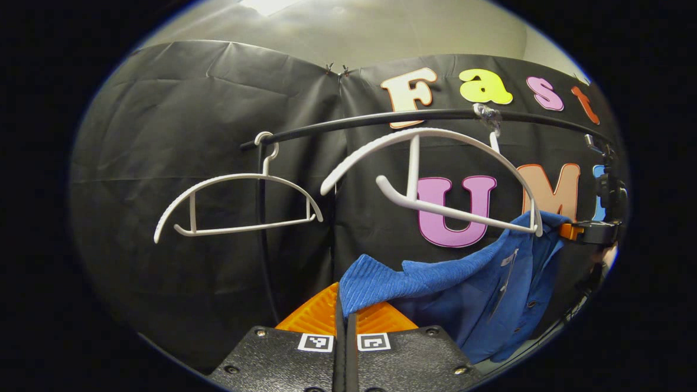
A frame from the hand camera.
The real-world distance between the black rail at x=382, y=120 and the spot at x=383, y=65 is approximately 84.4 centimetres.
The estimated depth of the black rail at x=382, y=120 from the camera is 23.6 centimetres.
The spot at x=302, y=98 lies at roughly 67.8 centimetres from the camera.
